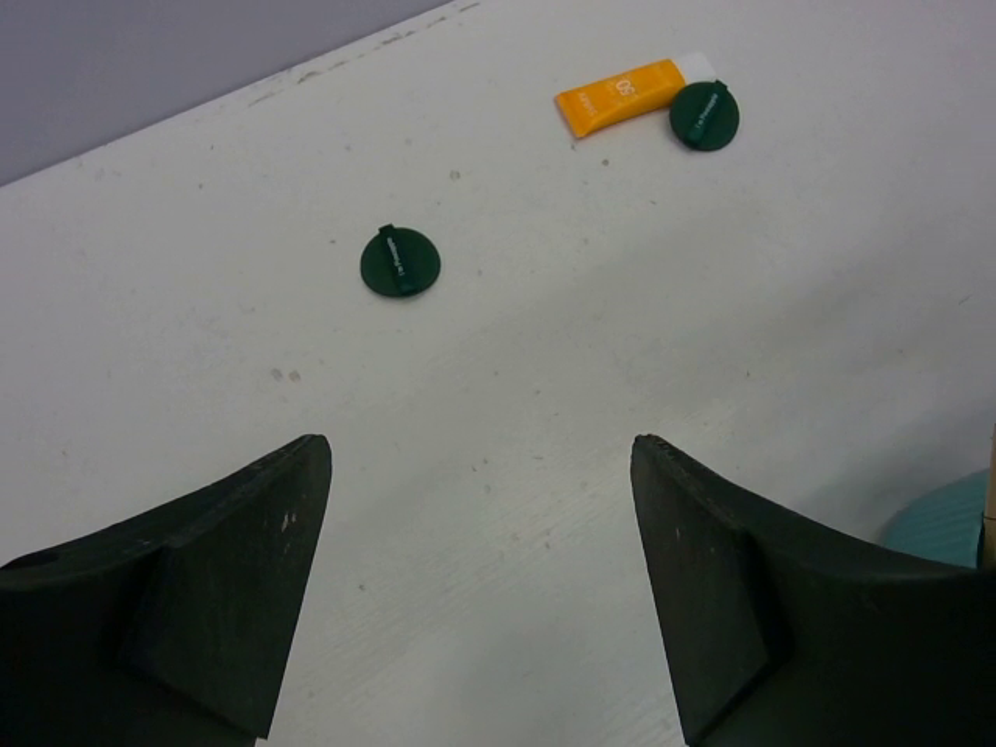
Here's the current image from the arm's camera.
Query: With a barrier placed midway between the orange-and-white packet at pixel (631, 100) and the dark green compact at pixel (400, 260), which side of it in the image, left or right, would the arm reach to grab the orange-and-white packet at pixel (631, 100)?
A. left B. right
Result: B
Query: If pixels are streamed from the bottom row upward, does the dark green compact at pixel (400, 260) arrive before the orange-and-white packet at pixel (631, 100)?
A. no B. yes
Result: B
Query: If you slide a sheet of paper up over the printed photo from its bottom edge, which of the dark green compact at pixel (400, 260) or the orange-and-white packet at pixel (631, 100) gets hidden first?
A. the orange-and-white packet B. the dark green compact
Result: B
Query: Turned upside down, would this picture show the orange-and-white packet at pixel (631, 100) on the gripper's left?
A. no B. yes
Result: B
